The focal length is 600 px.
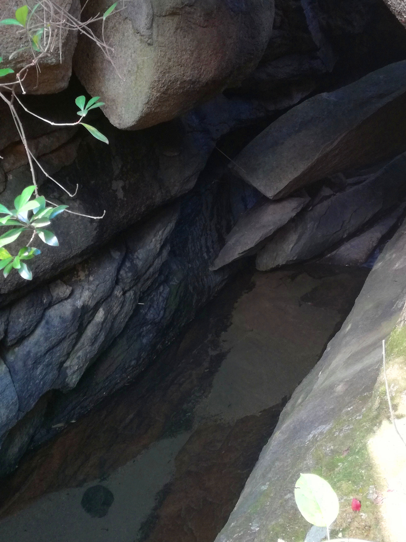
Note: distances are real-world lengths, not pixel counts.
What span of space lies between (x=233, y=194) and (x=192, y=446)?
79.0 inches

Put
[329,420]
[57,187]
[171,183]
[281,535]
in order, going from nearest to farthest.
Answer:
[281,535]
[329,420]
[57,187]
[171,183]

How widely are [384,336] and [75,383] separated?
5.35 ft

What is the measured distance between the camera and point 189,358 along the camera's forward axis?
12.1 feet

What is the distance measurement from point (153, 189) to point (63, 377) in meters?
1.09

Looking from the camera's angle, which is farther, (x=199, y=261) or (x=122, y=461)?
(x=199, y=261)

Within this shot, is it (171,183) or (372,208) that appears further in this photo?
(372,208)

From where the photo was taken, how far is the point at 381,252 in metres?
4.08

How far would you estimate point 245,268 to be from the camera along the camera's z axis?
14.2ft

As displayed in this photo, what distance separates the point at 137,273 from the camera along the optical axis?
11.0 ft

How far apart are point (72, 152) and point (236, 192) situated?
1.88m

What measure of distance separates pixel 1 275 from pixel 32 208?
1.41 m

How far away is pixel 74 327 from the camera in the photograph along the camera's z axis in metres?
3.01

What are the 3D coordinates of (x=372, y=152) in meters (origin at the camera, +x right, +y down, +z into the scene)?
(1.19, -0.83, 4.13)

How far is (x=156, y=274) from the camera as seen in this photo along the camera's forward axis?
11.6ft

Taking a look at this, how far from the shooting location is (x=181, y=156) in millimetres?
3487

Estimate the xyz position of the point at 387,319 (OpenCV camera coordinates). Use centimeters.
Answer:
(77, 20, 246)

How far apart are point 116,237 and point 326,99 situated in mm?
1886

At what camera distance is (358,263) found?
4.38 metres

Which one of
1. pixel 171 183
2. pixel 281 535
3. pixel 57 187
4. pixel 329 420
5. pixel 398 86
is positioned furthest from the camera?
pixel 398 86

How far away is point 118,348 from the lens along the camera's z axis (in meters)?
3.40

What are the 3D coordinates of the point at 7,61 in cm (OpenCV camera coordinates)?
(-67, -71, 208)

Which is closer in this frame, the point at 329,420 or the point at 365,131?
the point at 329,420
